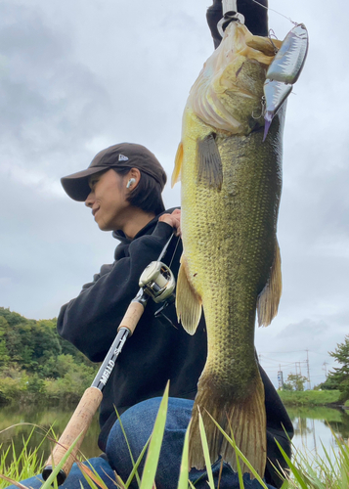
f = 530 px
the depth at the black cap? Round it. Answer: 145 cm
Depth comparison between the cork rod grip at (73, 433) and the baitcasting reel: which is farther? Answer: the baitcasting reel
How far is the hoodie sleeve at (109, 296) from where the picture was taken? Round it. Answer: 124 cm
